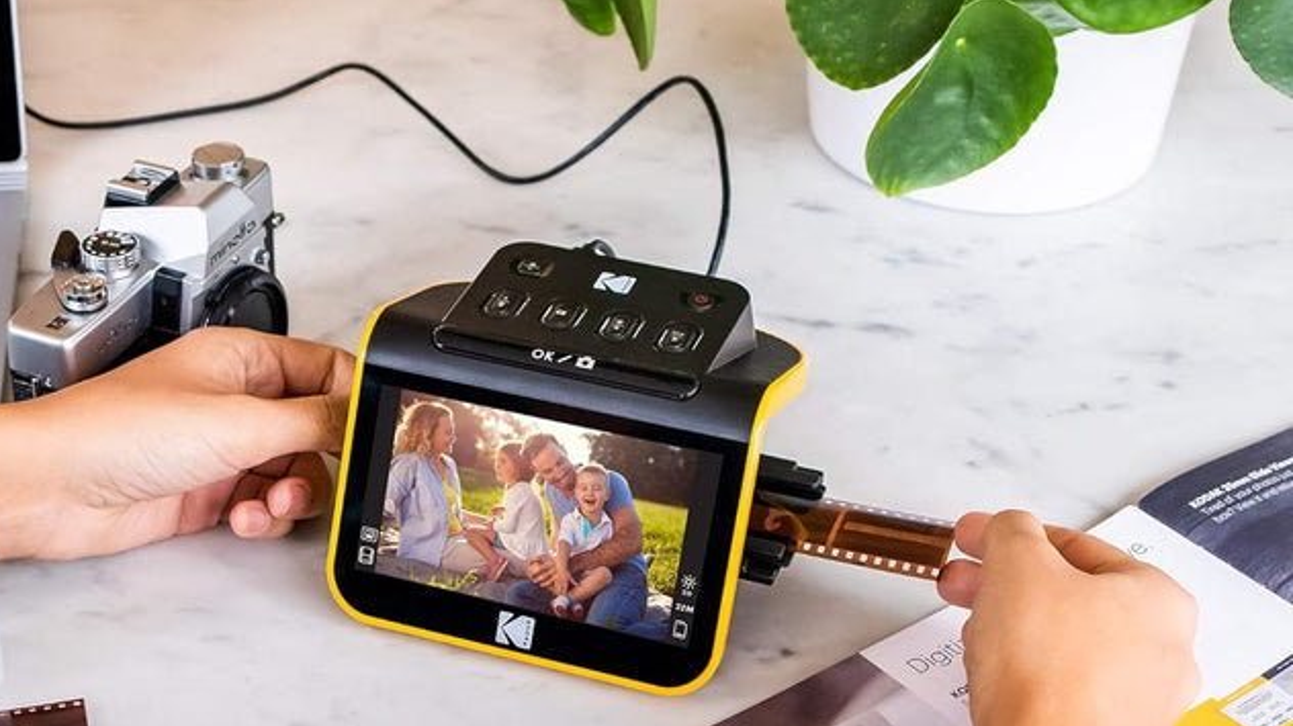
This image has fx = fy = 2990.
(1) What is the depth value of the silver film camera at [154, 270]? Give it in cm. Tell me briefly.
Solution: The camera is separated from the silver film camera at [154, 270] by 96.5 centimetres.
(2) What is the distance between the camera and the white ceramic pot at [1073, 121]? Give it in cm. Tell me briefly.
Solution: The white ceramic pot at [1073, 121] appears at a camera distance of 109.8 centimetres.
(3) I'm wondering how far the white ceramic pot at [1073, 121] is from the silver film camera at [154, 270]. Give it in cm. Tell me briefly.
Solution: Straight-line distance, the silver film camera at [154, 270] to the white ceramic pot at [1073, 121]: 35.6 centimetres.
